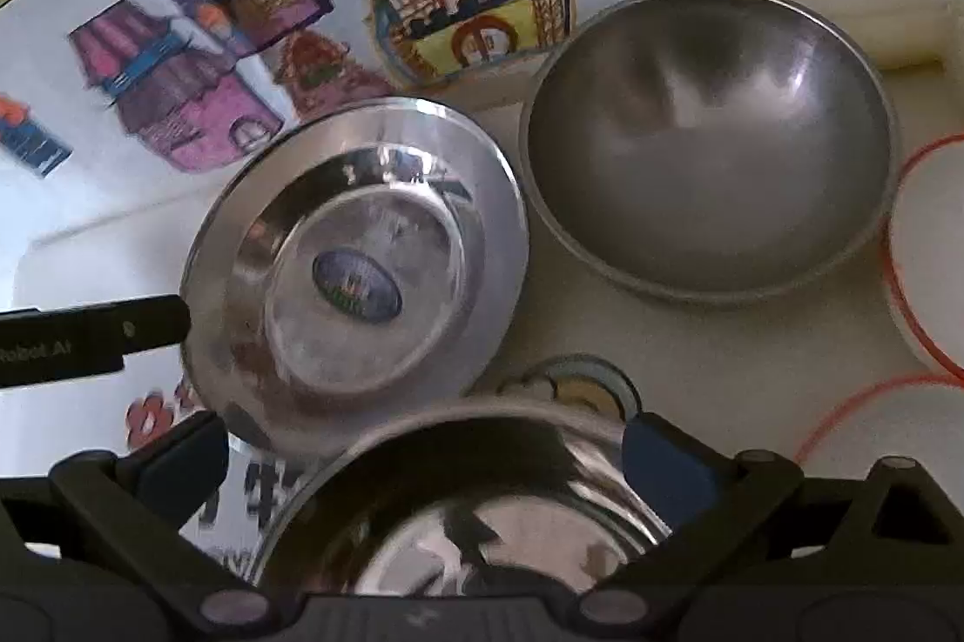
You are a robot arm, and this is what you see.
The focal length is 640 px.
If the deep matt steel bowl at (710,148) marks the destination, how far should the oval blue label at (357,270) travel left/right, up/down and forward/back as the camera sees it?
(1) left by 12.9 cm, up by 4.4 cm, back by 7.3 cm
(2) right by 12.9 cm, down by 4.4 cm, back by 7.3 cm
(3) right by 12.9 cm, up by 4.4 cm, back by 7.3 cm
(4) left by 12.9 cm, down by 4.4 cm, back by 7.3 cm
(3)
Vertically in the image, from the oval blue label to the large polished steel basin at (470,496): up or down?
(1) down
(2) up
(1)
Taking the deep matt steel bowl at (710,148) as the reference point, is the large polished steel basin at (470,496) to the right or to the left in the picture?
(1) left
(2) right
(1)
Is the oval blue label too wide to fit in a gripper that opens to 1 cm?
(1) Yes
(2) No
(1)
